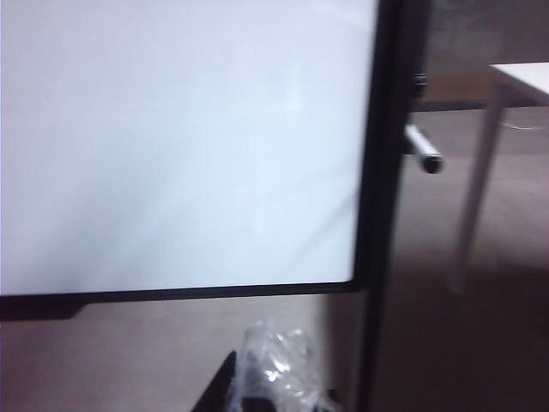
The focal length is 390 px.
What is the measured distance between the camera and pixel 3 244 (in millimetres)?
424

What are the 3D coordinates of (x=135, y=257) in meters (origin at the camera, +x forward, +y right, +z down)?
(0.435, -0.160, 0.059)

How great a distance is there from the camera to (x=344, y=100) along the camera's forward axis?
0.35 meters

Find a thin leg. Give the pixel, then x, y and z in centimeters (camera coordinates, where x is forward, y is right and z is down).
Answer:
[471,197], at (123.1, 60.3, -2.2)

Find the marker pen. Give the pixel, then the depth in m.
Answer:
(423, 148), 0.369 m

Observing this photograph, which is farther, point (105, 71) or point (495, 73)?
point (495, 73)

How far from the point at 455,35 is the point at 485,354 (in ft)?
7.26

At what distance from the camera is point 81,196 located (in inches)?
15.64

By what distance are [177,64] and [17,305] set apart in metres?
0.34

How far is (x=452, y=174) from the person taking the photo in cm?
222.0

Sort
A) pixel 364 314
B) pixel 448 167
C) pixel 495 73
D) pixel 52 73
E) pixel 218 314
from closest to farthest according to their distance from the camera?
1. pixel 52 73
2. pixel 364 314
3. pixel 495 73
4. pixel 218 314
5. pixel 448 167

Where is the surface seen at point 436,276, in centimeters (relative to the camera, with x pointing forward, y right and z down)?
(152.2, 60.9, 28.0)

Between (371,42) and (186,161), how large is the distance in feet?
0.65

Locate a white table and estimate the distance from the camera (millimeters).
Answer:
[519, 77], 878 millimeters

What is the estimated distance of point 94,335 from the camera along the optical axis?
1.34 m

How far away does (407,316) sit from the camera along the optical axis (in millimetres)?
1356

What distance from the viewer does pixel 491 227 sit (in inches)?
70.64

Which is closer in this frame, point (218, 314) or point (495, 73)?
point (495, 73)

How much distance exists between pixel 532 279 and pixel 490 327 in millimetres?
352

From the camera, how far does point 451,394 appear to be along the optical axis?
1.09 meters
